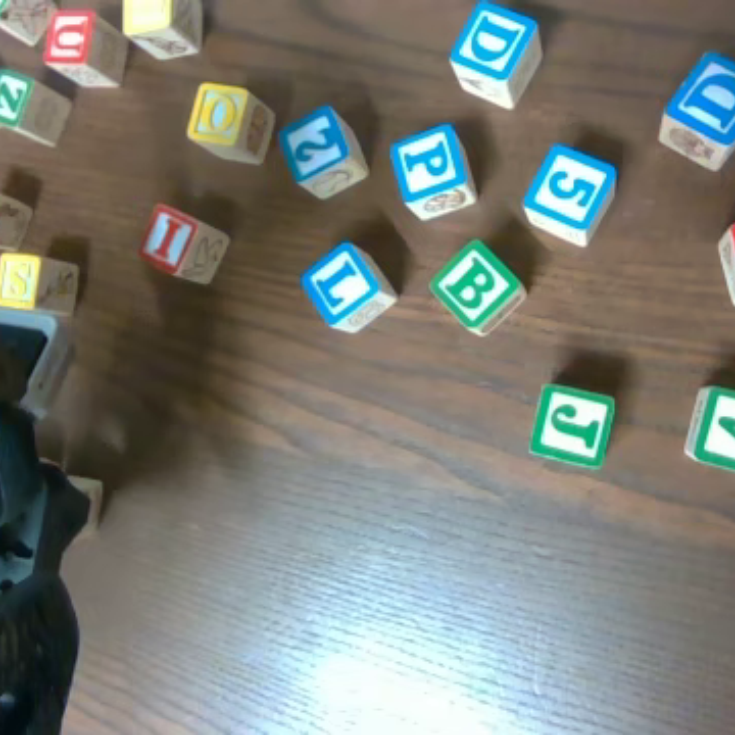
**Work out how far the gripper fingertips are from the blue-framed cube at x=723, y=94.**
25.8 cm

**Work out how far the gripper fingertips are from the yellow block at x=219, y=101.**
30.5 cm

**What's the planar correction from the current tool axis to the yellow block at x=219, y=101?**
left by 8.7 cm, then up by 5.4 cm

